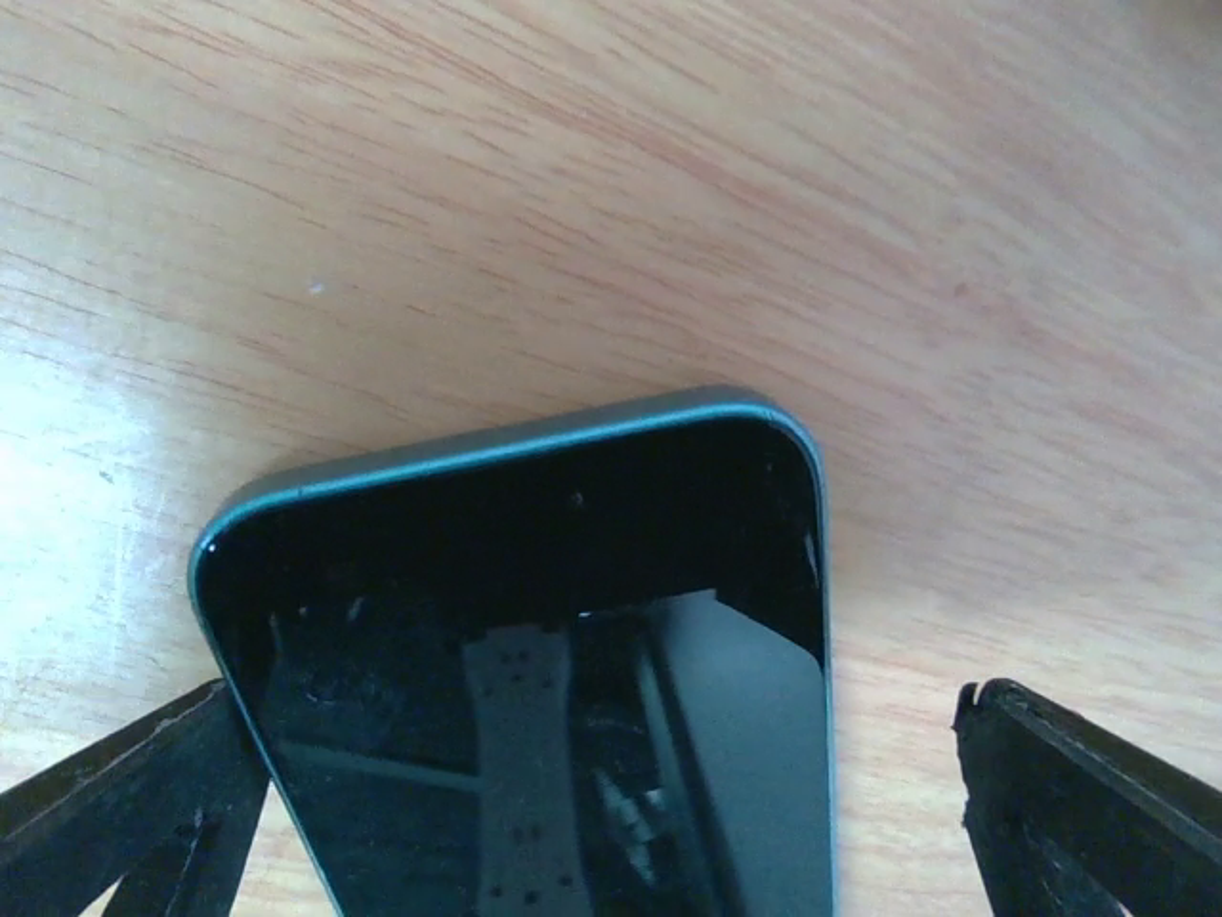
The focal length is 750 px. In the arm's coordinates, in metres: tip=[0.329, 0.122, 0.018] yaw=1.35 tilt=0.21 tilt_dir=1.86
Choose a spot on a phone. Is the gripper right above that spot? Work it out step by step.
Phone: at (554, 612)
Where the gripper would land: (608, 712)
Error right in the picture ≈ -0.007 m
Error up in the picture ≈ 0.016 m
Picture right, in the arm's axes = (cos(yaw), sin(yaw)) = (cos(1.35), sin(1.35)) = (0.219, 0.976)
Picture up, in the arm's axes = (-sin(yaw), cos(yaw)) = (-0.976, 0.219)
Move = error right · picture right + error up · picture up = -0.007 · (0.219, 0.976) + 0.016 · (-0.976, 0.219) = (-0.017, -0.003) m
Target = tip + move = (0.329, 0.122) + (-0.017, -0.003) = (0.312, 0.119) m
Distance to move = √((-0.017)² + (-0.003)²) = 0.017 m
Lined up (within 0.02 m)? 0.017 < 0.02, so yes
